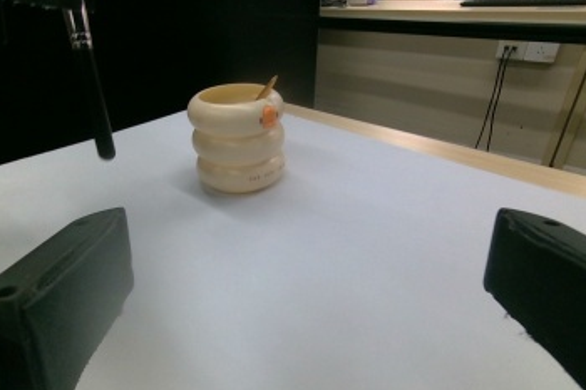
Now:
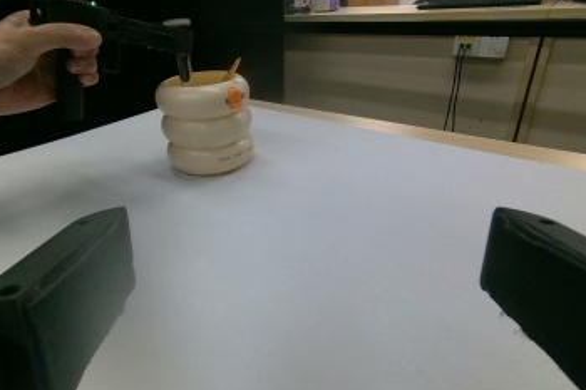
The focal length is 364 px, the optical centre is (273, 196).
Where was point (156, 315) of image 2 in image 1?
[180, 355]
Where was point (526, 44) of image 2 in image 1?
[580, 49]
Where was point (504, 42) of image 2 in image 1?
[555, 46]
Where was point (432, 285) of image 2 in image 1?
[471, 346]
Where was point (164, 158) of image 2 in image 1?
[193, 171]
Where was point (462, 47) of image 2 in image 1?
[508, 50]
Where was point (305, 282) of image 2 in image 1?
[334, 329]
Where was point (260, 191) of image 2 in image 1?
[289, 215]
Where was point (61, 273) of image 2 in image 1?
on the gripper
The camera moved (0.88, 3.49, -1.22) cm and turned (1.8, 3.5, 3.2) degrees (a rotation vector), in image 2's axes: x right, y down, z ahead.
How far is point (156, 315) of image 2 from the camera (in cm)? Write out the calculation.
Match in image 1: (180, 355)
Lens distortion: small
With the camera's turn undone = (180, 355) rotated by (-1.8, -3.5, -3.2) degrees = (164, 377)
Disparity in y = 377 - 315 = 62 px
Pixels from centre = 377 - 196 = 181 px
Depth = (focal length × move down - pixels from centre × move ahead) / disparity = (364 × 3.49 - 181 × (-1.22)) / 62 = (1270.36 - (-220.82)) / 62 = 1491.18 / 62 = 24.1 cm
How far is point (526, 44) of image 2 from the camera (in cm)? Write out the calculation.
Match in image 1: (580, 49)
Lens distortion: small
With the camera's turn undone = (580, 49) rotated by (-1.8, -3.5, -3.2) degrees = (533, 53)
Disparity in y = 53 - 44 = 9 px, too small to triangulate
Estimated depth ≈ 121.2 cm
